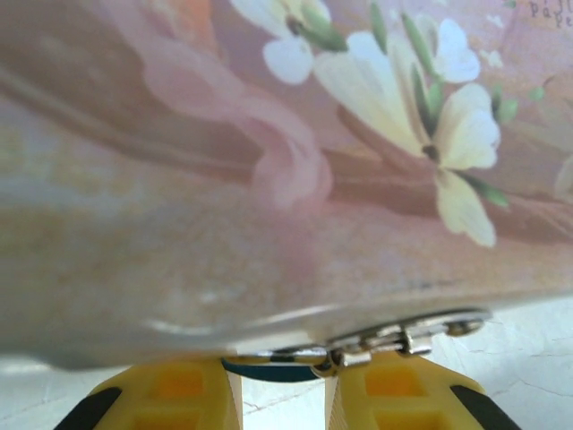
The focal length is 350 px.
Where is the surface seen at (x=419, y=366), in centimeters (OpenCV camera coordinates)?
(2.7, 3.0, 6.9)

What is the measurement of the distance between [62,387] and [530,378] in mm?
249

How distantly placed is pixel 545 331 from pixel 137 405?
260mm

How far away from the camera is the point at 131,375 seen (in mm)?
67

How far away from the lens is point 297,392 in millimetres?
148

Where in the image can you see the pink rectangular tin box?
(269,180)

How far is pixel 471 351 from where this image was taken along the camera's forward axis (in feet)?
0.637

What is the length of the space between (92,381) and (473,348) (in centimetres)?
18.9

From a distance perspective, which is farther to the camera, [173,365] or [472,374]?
[472,374]

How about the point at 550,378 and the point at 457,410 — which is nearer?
the point at 457,410

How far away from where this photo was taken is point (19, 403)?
0.108 metres

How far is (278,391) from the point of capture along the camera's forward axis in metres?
0.144

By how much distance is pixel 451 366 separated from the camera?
0.613 feet

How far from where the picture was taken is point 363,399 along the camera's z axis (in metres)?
0.061

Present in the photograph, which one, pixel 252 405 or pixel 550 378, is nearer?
pixel 252 405

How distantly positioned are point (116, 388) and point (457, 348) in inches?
7.22

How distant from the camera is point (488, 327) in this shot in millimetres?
202

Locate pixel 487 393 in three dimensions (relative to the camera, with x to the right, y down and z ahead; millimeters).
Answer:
(116, 100, 196)
